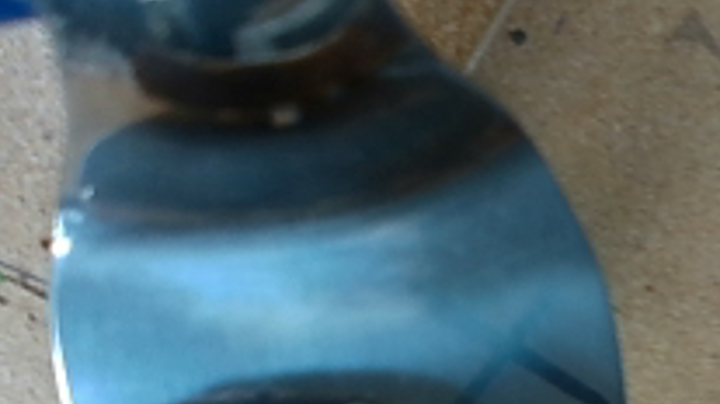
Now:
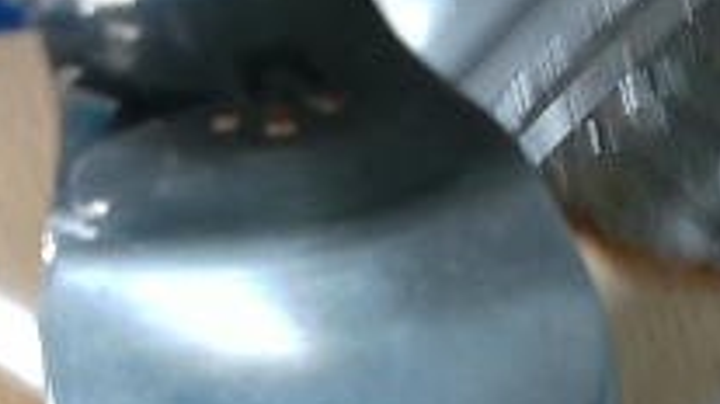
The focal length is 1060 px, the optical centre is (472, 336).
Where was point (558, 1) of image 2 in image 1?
out of view
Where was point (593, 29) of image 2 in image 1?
out of view
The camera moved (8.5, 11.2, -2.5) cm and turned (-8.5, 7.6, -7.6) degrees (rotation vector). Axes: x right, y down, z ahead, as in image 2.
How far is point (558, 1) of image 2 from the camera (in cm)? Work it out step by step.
Match in image 1: out of view, so can't triangulate
Depth by eye ≈ 29.7 cm
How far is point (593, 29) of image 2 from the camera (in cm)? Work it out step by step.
Match in image 1: out of view, so can't triangulate
Depth by eye ≈ 29.6 cm
